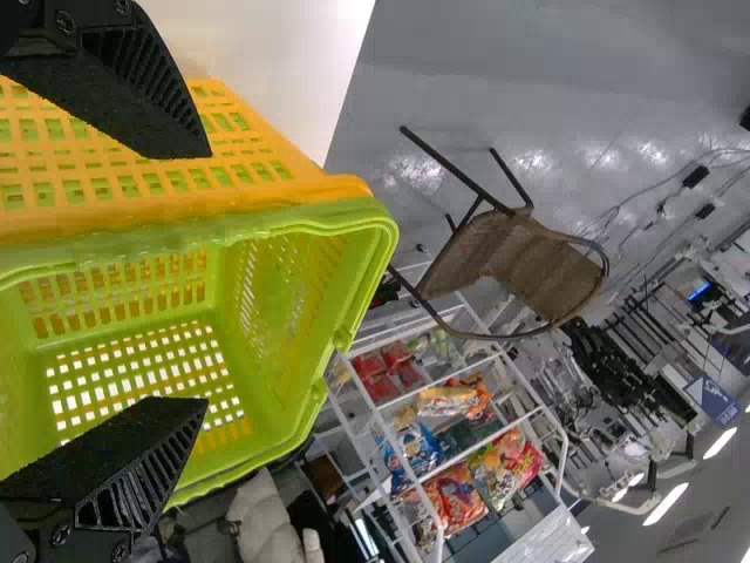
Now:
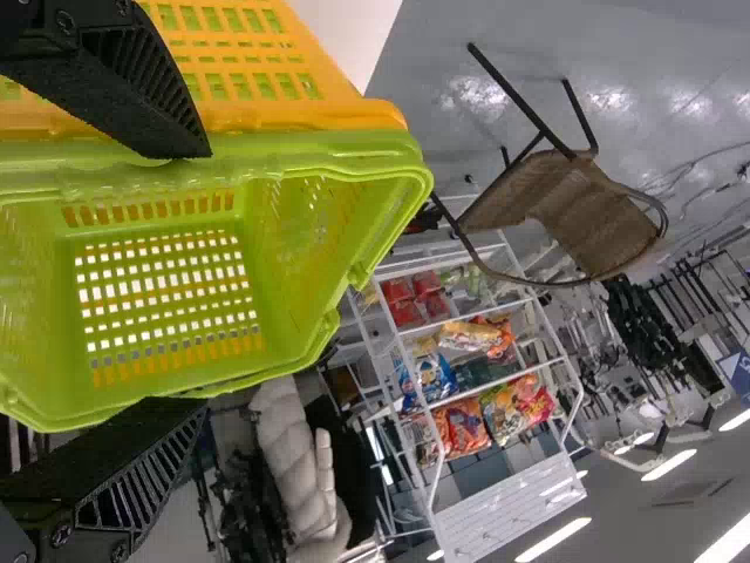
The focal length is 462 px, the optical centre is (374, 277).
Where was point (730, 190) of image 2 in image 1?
[655, 227]
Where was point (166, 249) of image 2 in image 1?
[142, 347]
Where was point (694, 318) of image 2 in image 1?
[653, 350]
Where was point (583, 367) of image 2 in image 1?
[561, 415]
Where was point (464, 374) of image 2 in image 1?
[448, 441]
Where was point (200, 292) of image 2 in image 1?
[180, 386]
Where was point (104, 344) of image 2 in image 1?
hidden
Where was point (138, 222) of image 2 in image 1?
[111, 324]
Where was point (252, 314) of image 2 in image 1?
[235, 401]
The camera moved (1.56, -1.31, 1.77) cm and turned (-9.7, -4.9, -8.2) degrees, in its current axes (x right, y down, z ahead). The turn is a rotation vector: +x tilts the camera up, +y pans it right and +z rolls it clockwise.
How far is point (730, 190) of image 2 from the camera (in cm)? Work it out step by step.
Match in image 1: (655, 227)
Lens distortion: small
Without the rotation = (655, 227) rotated by (9.7, 4.9, 8.2) degrees = (731, 188)
Parallax in y = 188 - 190 = -2 px, too small to triangulate
Depth ≈ 419.3 cm
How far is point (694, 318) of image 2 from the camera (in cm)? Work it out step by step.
Match in image 1: (653, 350)
Lens distortion: small
Without the rotation = (653, 350) rotated by (9.7, 4.9, 8.2) degrees = (695, 316)
Parallax in y = 316 - 318 = -2 px, too small to triangulate
Depth ≈ 674.8 cm
